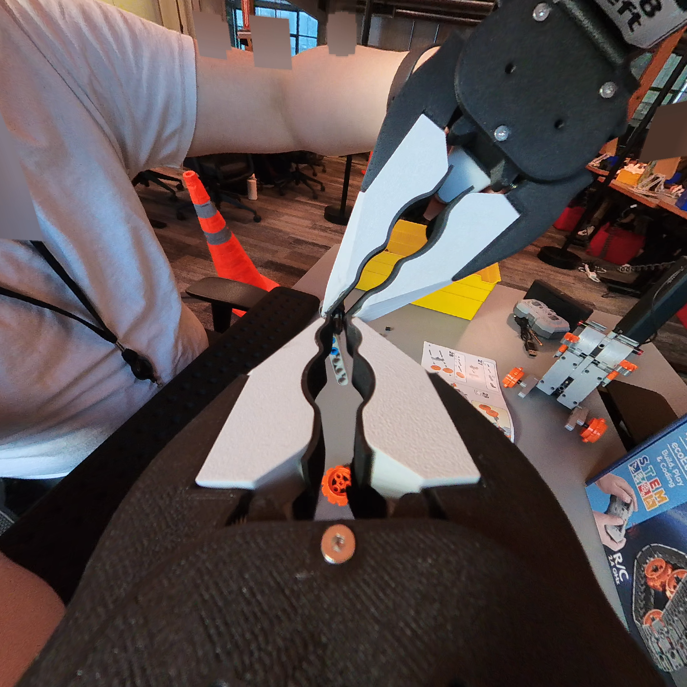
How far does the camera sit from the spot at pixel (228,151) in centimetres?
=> 38.0 centimeters
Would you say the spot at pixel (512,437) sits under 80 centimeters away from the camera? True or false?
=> true
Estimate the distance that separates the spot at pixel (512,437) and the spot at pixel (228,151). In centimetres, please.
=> 52.6 centimeters
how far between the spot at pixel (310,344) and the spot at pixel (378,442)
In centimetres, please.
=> 5.0 centimeters
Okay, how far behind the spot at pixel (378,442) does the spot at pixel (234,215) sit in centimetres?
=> 263.3 centimeters
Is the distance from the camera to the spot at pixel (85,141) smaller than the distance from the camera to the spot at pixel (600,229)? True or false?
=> true
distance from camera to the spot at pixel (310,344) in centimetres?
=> 11.0 centimeters
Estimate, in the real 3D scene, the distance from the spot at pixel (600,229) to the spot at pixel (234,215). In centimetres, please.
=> 383.3 centimeters
